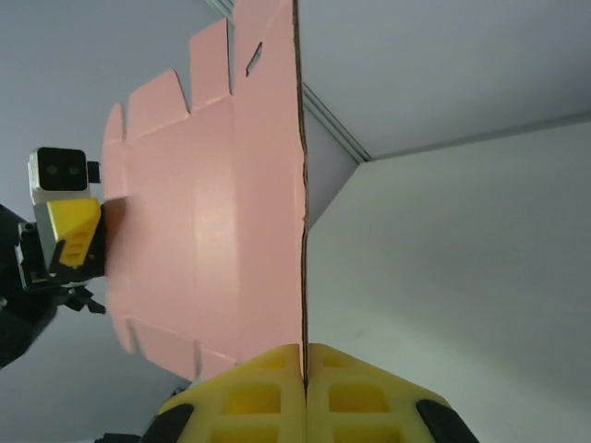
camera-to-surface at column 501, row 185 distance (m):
0.483
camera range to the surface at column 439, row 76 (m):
0.562
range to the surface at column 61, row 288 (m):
0.278
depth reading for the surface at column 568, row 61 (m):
0.422
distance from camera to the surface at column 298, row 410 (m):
0.062
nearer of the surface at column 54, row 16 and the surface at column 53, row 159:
surface at column 53, row 159
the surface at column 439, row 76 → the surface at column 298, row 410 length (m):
0.606
